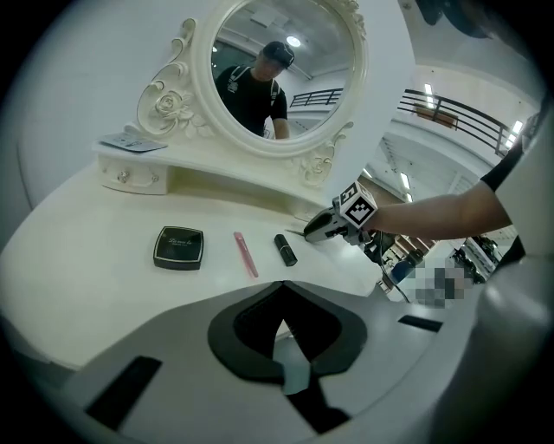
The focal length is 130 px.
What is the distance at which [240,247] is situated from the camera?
9.27 inches

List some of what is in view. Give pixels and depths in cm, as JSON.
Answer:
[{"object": "compact", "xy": [178, 247], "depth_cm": 15.4}]

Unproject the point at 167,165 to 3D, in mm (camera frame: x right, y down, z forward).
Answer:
(-222, -109, 208)

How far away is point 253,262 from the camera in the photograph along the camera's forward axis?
21.6 cm

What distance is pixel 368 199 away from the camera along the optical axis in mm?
253

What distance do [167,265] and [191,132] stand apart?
32.3 centimetres

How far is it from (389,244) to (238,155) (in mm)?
2812

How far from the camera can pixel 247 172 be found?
0.340 meters

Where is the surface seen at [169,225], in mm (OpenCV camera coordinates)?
(-190, 11, 192)

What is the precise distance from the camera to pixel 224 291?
15.7cm

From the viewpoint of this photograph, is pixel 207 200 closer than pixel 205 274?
No

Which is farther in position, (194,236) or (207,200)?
(207,200)

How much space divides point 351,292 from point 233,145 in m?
0.488

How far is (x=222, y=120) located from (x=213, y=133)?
0.041 m

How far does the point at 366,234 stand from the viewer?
33.4 cm

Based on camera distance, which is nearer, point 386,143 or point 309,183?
point 309,183

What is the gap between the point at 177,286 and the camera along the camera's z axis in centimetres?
12.9

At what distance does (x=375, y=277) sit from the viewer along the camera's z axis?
363 mm
